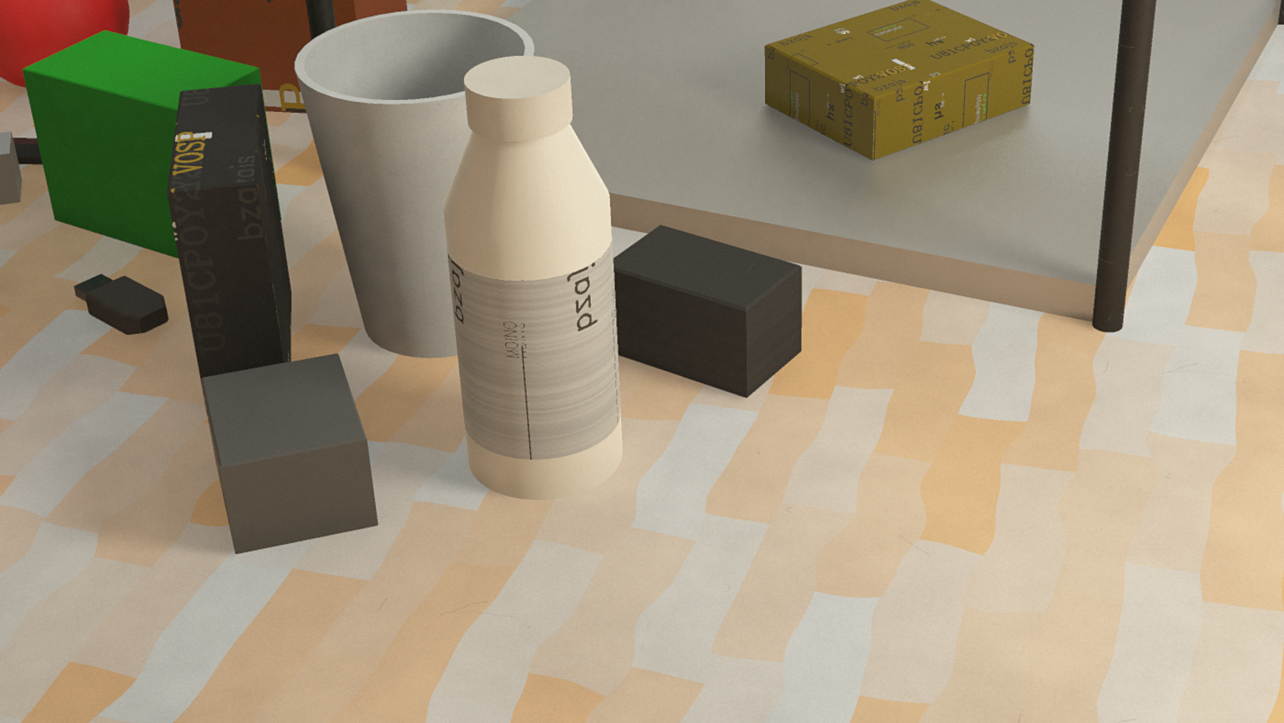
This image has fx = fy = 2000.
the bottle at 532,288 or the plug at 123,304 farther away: The plug
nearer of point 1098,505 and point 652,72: Point 1098,505
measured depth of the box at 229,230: 62.4 centimeters
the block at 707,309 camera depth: 64.6 centimeters
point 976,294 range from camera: 70.4 centimeters
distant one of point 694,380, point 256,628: Point 694,380
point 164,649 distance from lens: 55.7 centimeters
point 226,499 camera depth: 58.2 centimeters
